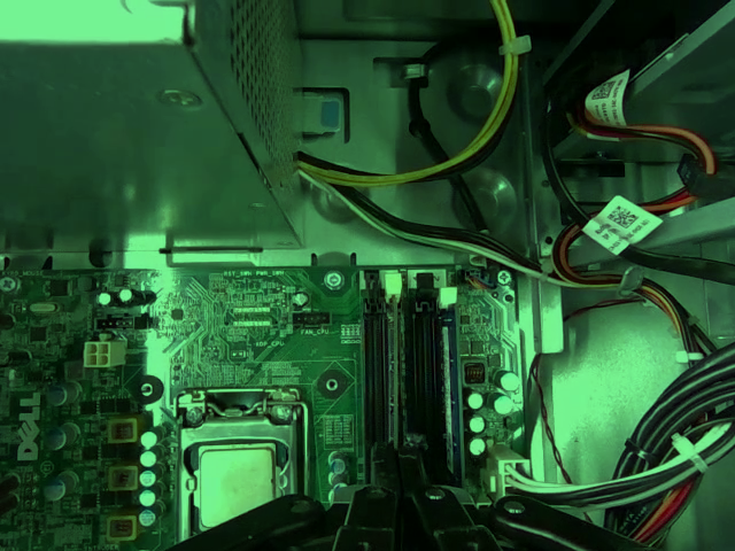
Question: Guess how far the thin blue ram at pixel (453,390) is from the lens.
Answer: ~177mm

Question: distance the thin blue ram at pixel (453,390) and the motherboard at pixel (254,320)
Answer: ~86mm

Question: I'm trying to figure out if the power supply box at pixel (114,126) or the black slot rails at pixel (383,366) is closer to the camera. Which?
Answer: The power supply box

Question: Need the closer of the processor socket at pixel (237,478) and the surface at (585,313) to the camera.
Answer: The processor socket at pixel (237,478)

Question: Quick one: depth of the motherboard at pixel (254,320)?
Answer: ~190mm

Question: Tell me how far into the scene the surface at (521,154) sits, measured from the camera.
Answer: ~212mm

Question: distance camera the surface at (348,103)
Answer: ~212mm

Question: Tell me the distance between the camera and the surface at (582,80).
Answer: ~152mm

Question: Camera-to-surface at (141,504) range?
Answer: ~177mm

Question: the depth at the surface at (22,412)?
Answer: ~182mm

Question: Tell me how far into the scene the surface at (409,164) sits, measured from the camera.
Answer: ~210mm

